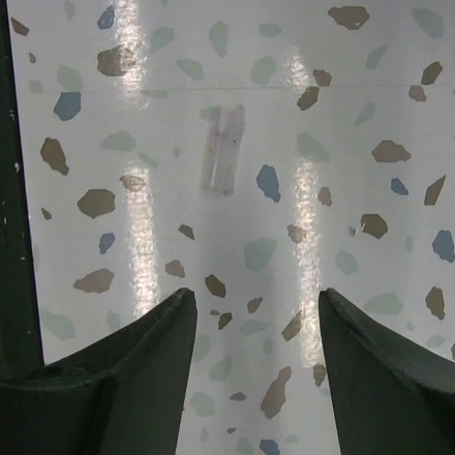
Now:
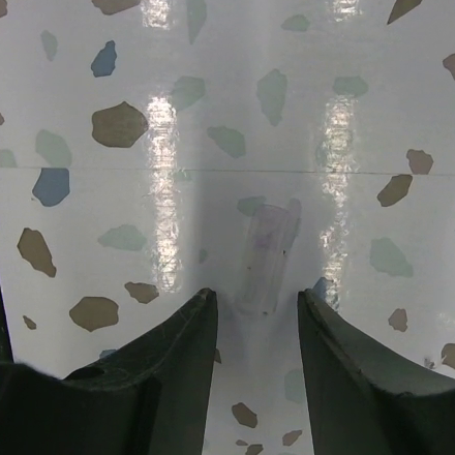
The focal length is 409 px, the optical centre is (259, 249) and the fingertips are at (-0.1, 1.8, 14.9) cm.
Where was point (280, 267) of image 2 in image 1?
[234, 157]
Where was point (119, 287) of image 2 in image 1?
[115, 181]
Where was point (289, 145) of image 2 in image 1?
[232, 70]
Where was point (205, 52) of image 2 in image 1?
[173, 10]
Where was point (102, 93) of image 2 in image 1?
[105, 39]
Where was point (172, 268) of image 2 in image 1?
[155, 163]
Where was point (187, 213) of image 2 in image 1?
[165, 121]
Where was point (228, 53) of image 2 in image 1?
[188, 11]
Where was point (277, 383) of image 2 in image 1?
[239, 254]
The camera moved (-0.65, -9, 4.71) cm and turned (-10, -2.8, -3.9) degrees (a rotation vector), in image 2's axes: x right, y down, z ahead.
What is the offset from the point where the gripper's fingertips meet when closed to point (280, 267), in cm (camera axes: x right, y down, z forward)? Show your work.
Same point in image 1: (234, 157)
Lens distortion: small
Corrected for the turn = (234, 157) rotated by (10, 2.8, 3.9) degrees = (262, 77)
Disparity in y = 77 - 267 = -190 px
Pixels from centre = 77 - 249 = -172 px
Depth = (focal length * move down - pixels from centre * move ahead) / disparity = (409 * (-9) - (-172) * 4.71) / (-190) = (-3681 - (-810.12)) / (-190) = -2870.88 / (-190) = 15.1 cm
Right of the camera = (x - centre x) * depth / focal length = (280 - 259) * 15.1 / 409 = 0.8 cm
Down from the camera = (y - centre y) * depth / focal length = (267 - 249) * 15.1 / 409 = 0.7 cm
Offset = (right, down, depth) - fingertips = (0.8, 0.7, 15.1) - (-0.1, 1.8, 14.9) = (0.9, -1.1, 0.2) cm
Would the fingertips close on that exact spot? maybe
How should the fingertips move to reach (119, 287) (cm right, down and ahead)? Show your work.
Same point in image 1: (115, 181)
Lens distortion: small
Corrected for the turn = (115, 181) rotated by (10, 2.8, 3.9) degrees = (138, 97)
Disparity in y = 97 - 287 = -190 px
Pixels from centre = 97 - 249 = -152 px
Depth = (focal length * move down - pixels from centre * move ahead) / disparity = (409 * (-9) - (-152) * 4.71) / (-190) = (-3681 - (-715.92)) / (-190) = -2965.08 / (-190) = 15.6 cm
Right of the camera = (x - centre x) * depth / focal length = (119 - 259) * 15.6 / 409 = -5.3 cm
Down from the camera = (y - centre y) * depth / focal length = (287 - 249) * 15.6 / 409 = 1.4 cm
Offset = (right, down, depth) - fingertips = (-5.3, 1.4, 15.6) - (-0.1, 1.8, 14.9) = (-5.2, -0.4, 0.7) cm
Would the fingertips close on that exact spot? no
